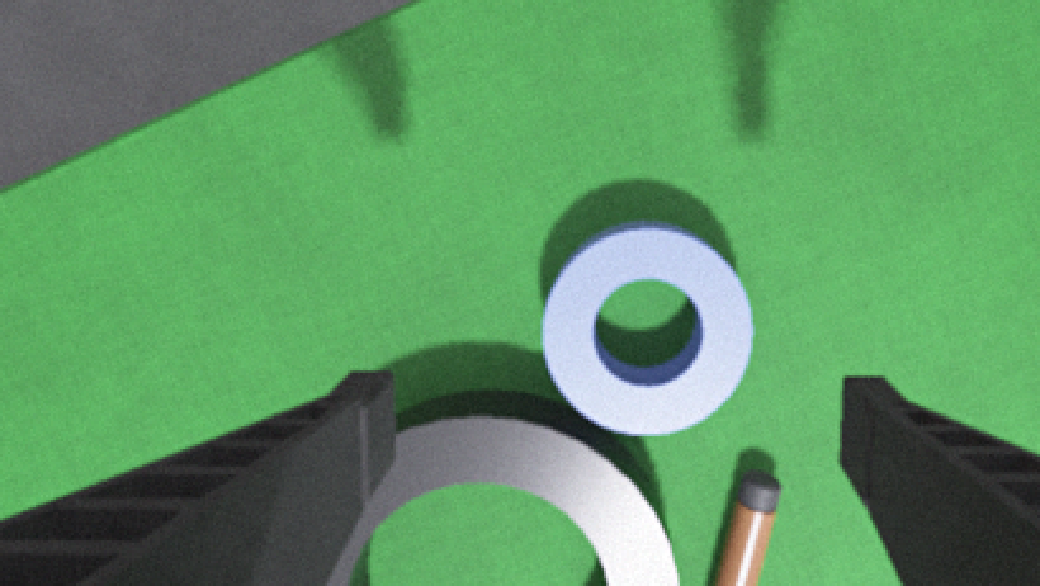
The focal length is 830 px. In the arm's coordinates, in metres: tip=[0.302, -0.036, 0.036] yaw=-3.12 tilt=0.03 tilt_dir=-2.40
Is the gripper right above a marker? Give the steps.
Marker: at (749, 533)
Going straight down, the gripper lands at: (613, 314)
Gap right in the picture ≈ 0.042 m
Gap up in the picture ≈ -0.064 m
Picture right, in the arm's axes = (cos(yaw), sin(yaw)) = (cos(-3.12), sin(-3.12)) = (-1.000, -0.022)
Picture up, in the arm's axes = (-sin(yaw), cos(yaw)) = (0.022, -1.000)
Move = gap right * picture right + gap up * picture up = 0.042 * (-1.000, -0.022) + (-0.064) * (0.022, -1.000) = (-0.043, 0.063) m
Target = tip + move = (0.302, -0.036) + (-0.043, 0.063) = (0.259, 0.027) m
Length of the move = sqrt((-0.043)^2 + 0.063^2) = 0.076 m
Lined up (within 0.02 m)? 0.076 >= 0.02, so no
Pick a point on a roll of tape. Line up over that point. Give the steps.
Roll of tape: at (670, 381)
Going straight down, the gripper lands at: (613, 314)
Gap right in the picture ≈ 0.017 m
Gap up in the picture ≈ -0.015 m
Picture right, in the arm's axes = (cos(yaw), sin(yaw)) = (cos(-3.12), sin(-3.12)) = (-1.000, -0.022)
Picture up, in the arm's axes = (-sin(yaw), cos(yaw)) = (0.022, -1.000)
Move = gap right * picture right + gap up * picture up = 0.017 * (-1.000, -0.022) + (-0.015) * (0.022, -1.000) = (-0.017, 0.015) m
Target = tip + move = (0.302, -0.036) + (-0.017, 0.015) = (0.285, -0.021) m
Length of the move = sqrt((-0.017)^2 + 0.015^2) = 0.023 m
Lined up before moving (within 0.02 m)? 0.023 >= 0.02, so no
